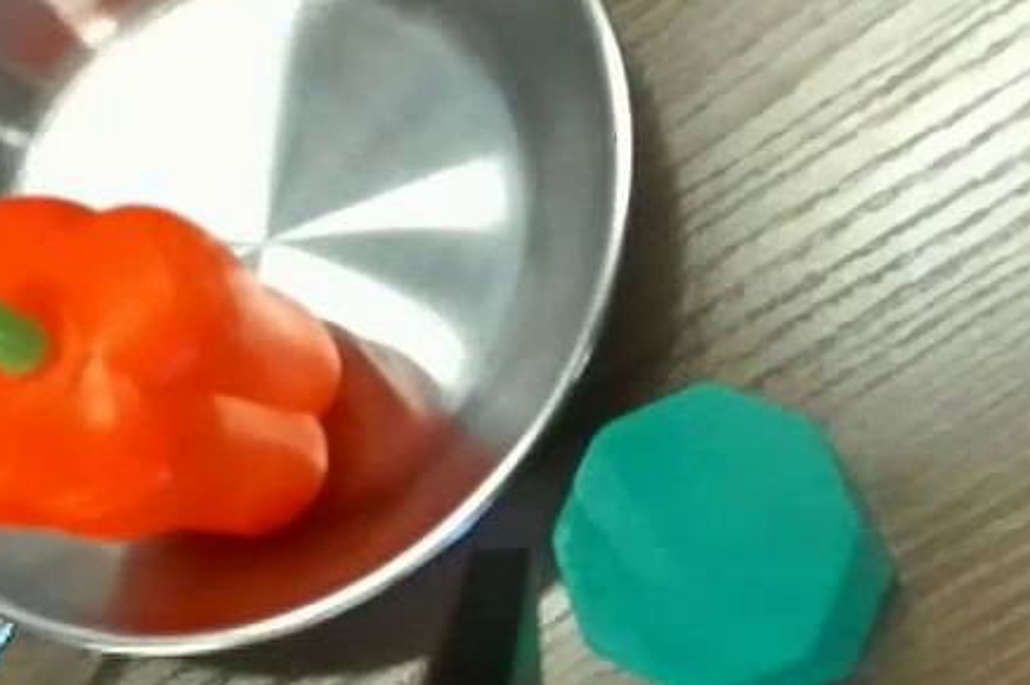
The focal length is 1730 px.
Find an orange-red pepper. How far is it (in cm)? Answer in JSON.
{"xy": [119, 372], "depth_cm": 21.9}
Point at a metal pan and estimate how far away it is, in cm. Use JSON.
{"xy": [520, 36], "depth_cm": 26.9}
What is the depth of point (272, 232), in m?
0.282
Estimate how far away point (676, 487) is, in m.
0.217
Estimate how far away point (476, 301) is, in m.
0.272
